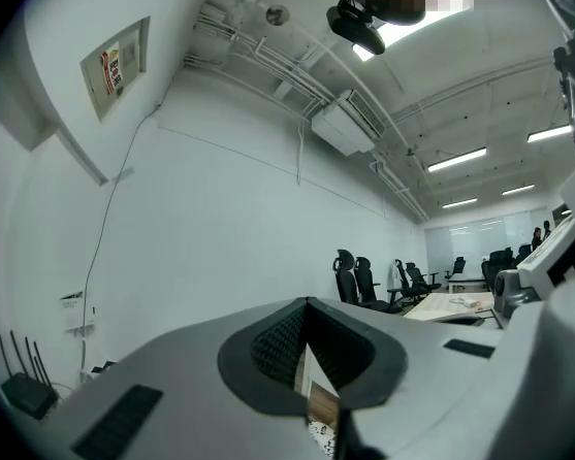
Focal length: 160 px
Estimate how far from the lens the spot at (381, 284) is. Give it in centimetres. It's roughly 259.2 cm from the lens.
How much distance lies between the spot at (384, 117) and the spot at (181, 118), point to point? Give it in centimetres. The distance is about 267.5 cm.
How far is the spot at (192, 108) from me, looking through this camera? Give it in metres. Roughly 1.169 m from the viewpoint.
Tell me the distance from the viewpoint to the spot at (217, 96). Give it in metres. Around 1.306 m.
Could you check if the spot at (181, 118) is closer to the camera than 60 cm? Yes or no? no
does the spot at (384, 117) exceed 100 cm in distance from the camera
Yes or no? yes
